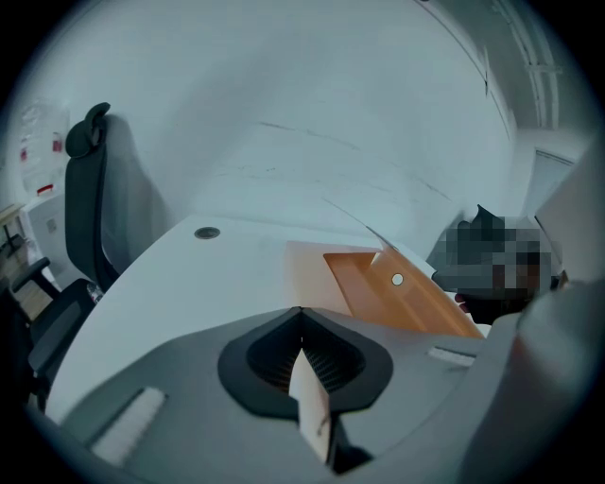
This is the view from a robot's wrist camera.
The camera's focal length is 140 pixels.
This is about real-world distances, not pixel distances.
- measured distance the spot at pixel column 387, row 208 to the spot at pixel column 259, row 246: 516 millimetres
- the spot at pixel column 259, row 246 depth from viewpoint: 354 millimetres
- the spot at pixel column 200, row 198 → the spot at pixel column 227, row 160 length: 157 millimetres
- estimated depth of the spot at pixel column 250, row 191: 429 millimetres
